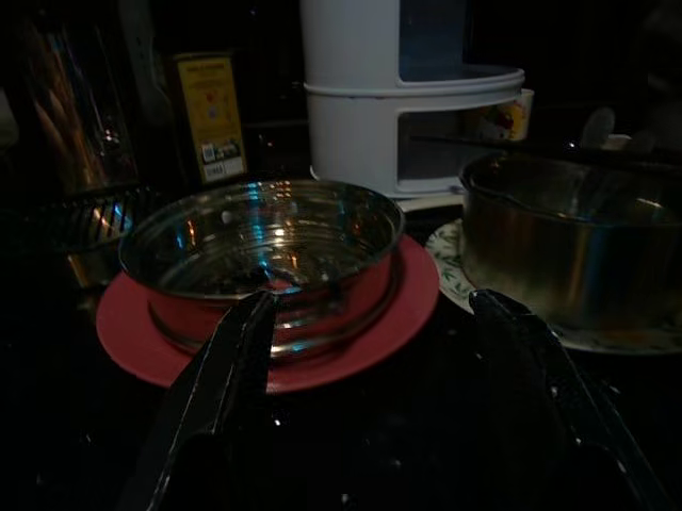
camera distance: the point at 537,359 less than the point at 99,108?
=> yep
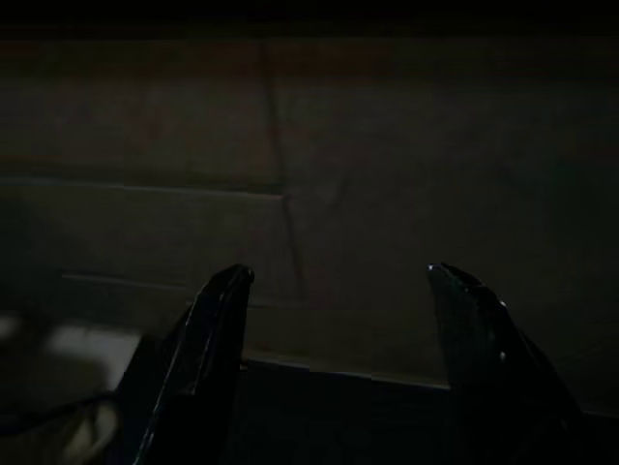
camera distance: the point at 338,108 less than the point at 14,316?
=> yep
